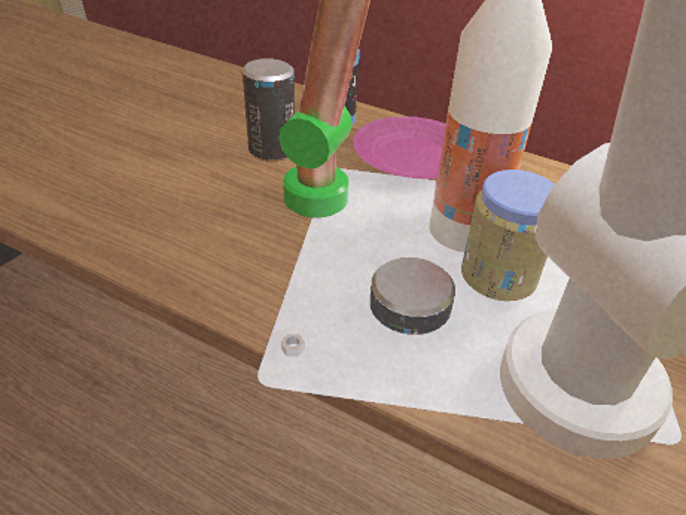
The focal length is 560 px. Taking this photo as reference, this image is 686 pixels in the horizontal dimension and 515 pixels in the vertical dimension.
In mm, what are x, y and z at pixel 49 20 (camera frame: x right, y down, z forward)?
(-582, -474, 1160)

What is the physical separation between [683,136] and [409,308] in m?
0.29

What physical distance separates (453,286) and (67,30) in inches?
38.40

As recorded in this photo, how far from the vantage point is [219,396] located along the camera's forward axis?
1.28 m

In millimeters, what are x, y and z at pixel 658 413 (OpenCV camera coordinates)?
(260, 128, 445)

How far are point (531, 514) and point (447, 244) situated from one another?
2.374ft

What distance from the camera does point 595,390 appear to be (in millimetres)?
440

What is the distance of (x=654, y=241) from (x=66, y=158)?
2.356 ft

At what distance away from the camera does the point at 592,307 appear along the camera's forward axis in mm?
403

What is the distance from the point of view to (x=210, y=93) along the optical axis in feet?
3.09

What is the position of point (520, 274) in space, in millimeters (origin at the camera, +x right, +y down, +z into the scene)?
(180, 17, 557)

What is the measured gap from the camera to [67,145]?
79.7cm

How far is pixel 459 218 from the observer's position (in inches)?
24.51

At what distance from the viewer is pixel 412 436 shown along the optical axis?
0.48m

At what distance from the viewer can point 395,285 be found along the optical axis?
55.2 cm

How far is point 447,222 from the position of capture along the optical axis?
637 mm
